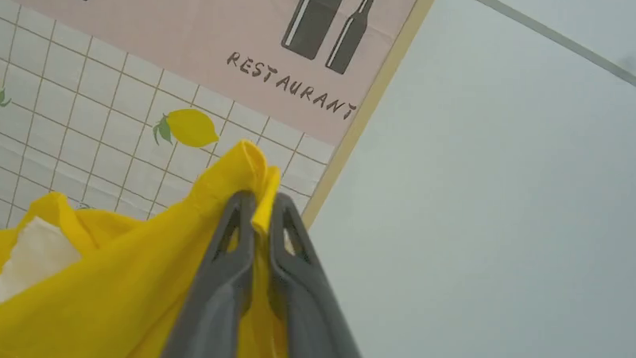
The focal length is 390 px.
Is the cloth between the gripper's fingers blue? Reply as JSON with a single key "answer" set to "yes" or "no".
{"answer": "no"}
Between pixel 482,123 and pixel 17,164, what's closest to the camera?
pixel 17,164
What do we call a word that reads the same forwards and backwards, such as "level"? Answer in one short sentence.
It is called a palindrome.
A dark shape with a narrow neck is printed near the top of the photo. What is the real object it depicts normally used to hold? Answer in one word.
Liquid
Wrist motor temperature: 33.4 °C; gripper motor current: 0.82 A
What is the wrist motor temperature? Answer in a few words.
It is 33.4 °C.
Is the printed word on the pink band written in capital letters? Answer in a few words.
Yes, all in capitals.
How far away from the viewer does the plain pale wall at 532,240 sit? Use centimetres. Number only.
80.0
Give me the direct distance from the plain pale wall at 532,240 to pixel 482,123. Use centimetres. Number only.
25.0
